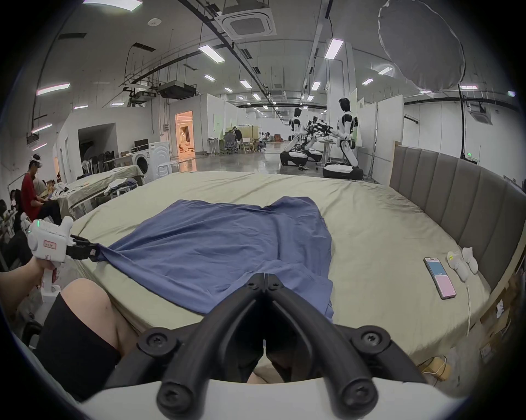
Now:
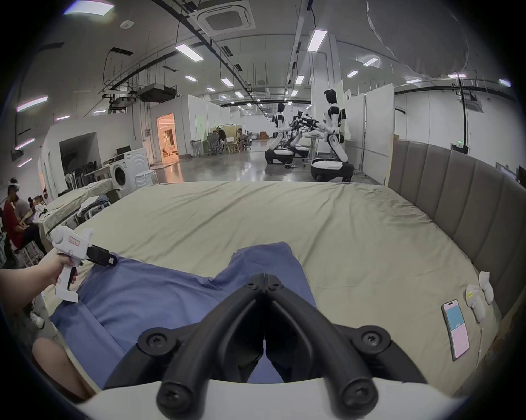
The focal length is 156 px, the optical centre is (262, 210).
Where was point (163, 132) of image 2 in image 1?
[180, 128]
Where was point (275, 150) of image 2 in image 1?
[290, 152]
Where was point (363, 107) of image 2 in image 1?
[375, 116]
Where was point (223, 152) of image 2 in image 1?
[239, 151]
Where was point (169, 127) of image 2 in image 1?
[187, 124]
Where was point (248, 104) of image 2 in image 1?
[264, 106]
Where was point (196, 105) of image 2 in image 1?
[214, 104]
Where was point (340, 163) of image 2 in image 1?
[351, 167]
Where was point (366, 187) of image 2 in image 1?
[370, 185]
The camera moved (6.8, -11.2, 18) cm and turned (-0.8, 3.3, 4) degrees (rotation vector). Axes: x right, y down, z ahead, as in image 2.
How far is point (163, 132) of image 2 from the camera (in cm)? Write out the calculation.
Match in image 1: (180, 128)
Lens distortion: too large to triangulate
Depth ~ 651.9 cm
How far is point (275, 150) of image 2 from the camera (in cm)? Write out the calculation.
Match in image 1: (290, 152)
Lens distortion: small
With the camera's turn undone = (290, 152) rotated by (0.8, -3.3, -4) degrees = (277, 148)
Disparity in x = 277 - 275 = 2 px, too small to triangulate
Depth ~ 371.5 cm
